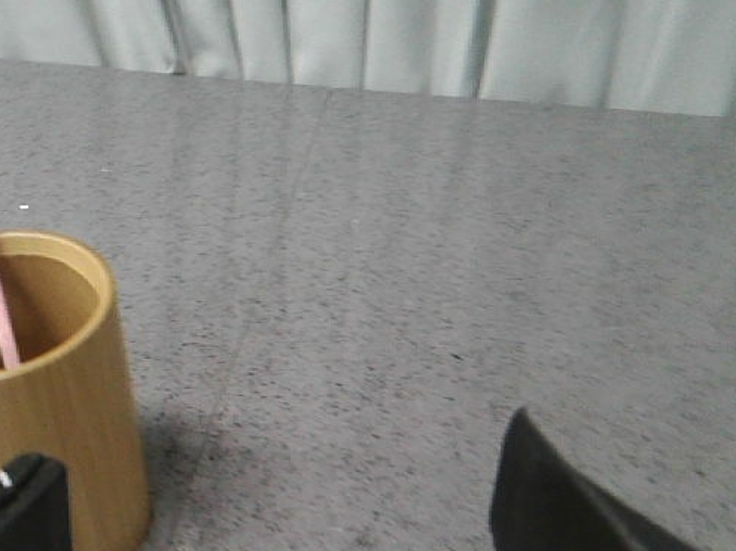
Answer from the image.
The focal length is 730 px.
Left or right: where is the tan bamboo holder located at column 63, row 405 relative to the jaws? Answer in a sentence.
Horizontally, the tan bamboo holder located at column 63, row 405 is offset from the gripper to the left.

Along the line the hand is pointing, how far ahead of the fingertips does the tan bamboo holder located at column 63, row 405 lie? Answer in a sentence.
In the pointing direction, the distance still to close between the jaws and the tan bamboo holder located at column 63, row 405 is 4.6 in.

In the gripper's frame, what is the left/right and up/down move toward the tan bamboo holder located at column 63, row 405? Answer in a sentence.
To line the gripper up with the tan bamboo holder located at column 63, row 405 in its own frame, it should move 2.7 in left and 1.9 in down.

